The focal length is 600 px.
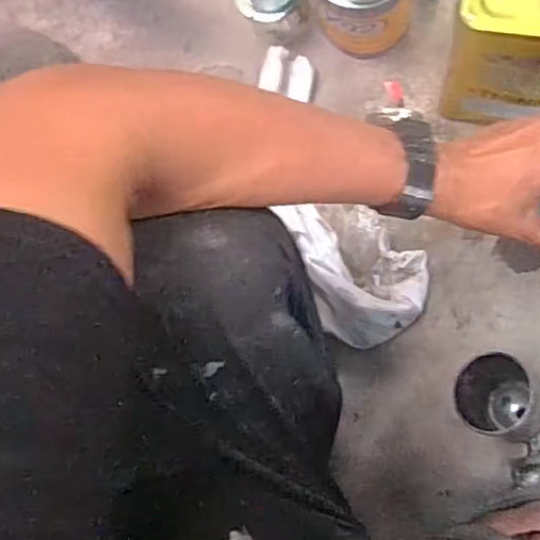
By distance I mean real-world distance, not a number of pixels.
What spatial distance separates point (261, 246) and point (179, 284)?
0.152 ft

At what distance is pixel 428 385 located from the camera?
680mm

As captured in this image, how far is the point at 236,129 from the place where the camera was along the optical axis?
0.304 m

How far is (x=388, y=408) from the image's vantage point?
68.8 cm

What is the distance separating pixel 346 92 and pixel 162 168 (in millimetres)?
459

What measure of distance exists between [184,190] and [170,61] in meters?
0.468

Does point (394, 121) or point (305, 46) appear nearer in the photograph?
point (394, 121)

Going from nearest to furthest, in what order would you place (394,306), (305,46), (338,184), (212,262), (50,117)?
1. (50,117)
2. (212,262)
3. (338,184)
4. (394,306)
5. (305,46)

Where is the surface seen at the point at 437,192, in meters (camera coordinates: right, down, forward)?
(0.110, -0.051, 0.381)

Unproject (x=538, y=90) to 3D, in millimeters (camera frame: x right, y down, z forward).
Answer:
(247, -166, 524)

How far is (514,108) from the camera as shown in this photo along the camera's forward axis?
0.542 m

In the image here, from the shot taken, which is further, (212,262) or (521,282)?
(521,282)

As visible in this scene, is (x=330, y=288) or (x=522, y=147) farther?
(x=330, y=288)

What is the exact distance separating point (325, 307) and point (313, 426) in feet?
0.782

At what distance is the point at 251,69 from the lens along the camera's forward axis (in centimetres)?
71.0

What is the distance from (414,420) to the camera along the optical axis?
0.687 metres

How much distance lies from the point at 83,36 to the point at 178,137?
0.536 metres

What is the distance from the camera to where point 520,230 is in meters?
0.407

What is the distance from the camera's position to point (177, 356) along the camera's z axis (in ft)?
1.049

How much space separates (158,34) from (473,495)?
0.652m

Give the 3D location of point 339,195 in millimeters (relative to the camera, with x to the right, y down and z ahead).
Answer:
(42, -44, 354)

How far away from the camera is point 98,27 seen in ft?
2.461

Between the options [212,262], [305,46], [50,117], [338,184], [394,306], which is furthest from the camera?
[305,46]
